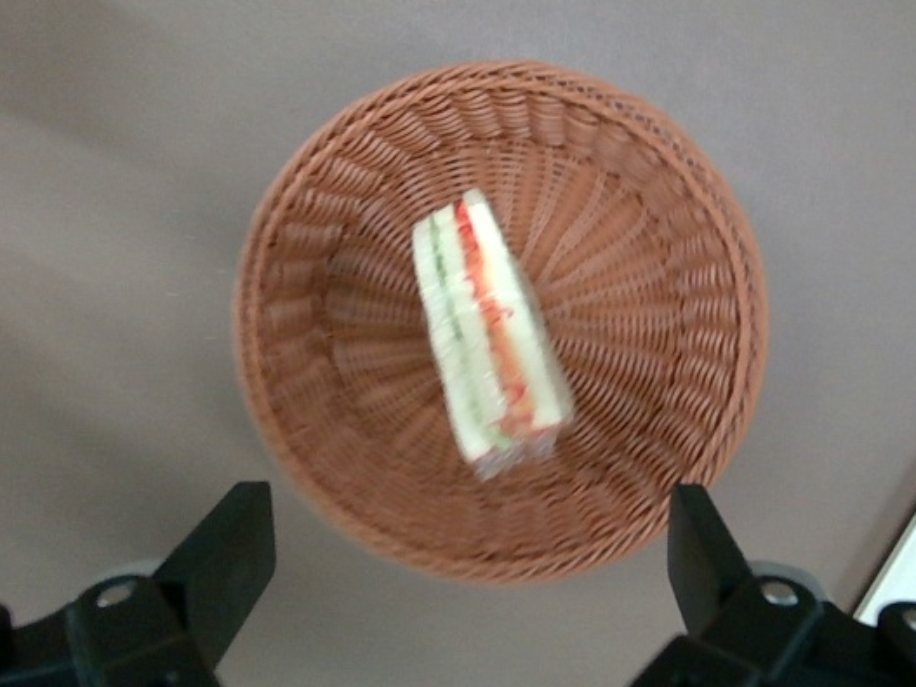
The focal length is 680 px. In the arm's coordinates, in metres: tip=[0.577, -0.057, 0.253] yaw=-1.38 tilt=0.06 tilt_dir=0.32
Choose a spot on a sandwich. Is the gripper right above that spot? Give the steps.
Sandwich: at (484, 333)
Going straight down, the gripper lands at: (501, 357)
Gap right in the picture ≈ -0.008 m
Gap up in the picture ≈ 0.010 m
Picture right, in the arm's axes = (cos(yaw), sin(yaw)) = (cos(-1.38), sin(-1.38)) = (0.190, -0.982)
Picture up, in the arm's axes = (-sin(yaw), cos(yaw)) = (0.982, 0.190)
Move = gap right * picture right + gap up * picture up = -0.008 * (0.190, -0.982) + 0.010 * (0.982, 0.190) = (0.008, 0.010) m
Goal = tip + move = (0.577, -0.057) + (0.008, 0.010) = (0.585, -0.047) m
Distance to move = sqrt(0.008^2 + 0.010^2) = 0.013 m
Lined up (within 0.02 m)? 0.013 < 0.02, so yes
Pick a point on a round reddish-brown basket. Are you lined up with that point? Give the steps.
Round reddish-brown basket: at (322, 305)
Going straight down, the gripper lands at: (501, 357)
Gap right in the picture ≈ -0.112 m
Gap up in the picture ≈ 0.012 m
Picture right, in the arm's axes = (cos(yaw), sin(yaw)) = (cos(-1.38), sin(-1.38)) = (0.190, -0.982)
Picture up, in the arm's axes = (-sin(yaw), cos(yaw)) = (0.982, 0.190)
Move = gap right * picture right + gap up * picture up = -0.112 * (0.190, -0.982) + 0.012 * (0.982, 0.190) = (-0.009, 0.112) m
Goal = tip + move = (0.577, -0.057) + (-0.009, 0.112) = (0.568, 0.055) m
Distance to move = sqrt((-0.009)^2 + 0.112^2) = 0.112 m
Lined up (within 0.02 m)? 0.112 >= 0.02, so no
